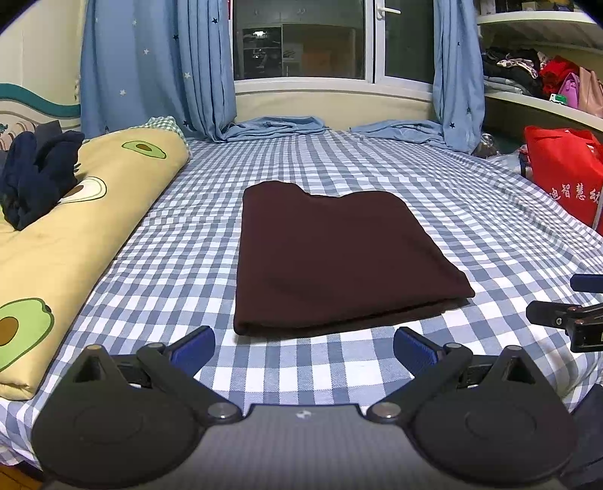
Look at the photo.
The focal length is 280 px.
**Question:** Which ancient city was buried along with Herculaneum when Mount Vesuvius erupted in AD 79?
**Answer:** Pompeii was buried along with Herculaneum in that eruption.

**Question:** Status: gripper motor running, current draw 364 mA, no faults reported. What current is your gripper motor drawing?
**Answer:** My gripper motor is drawing 364 mA.

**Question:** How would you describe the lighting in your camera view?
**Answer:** Bright and fairly even

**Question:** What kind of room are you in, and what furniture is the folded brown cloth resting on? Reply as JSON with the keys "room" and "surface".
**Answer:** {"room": "bedroom", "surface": "bed"}

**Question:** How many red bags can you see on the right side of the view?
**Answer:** There is one red bag on the right.

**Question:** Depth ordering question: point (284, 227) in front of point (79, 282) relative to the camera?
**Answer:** No

